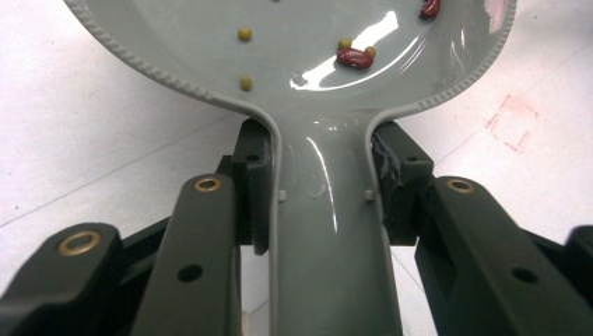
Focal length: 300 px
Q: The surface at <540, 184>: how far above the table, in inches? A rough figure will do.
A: 0 inches
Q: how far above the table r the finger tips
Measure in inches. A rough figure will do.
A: 2 inches
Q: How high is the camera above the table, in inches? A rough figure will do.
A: 6 inches
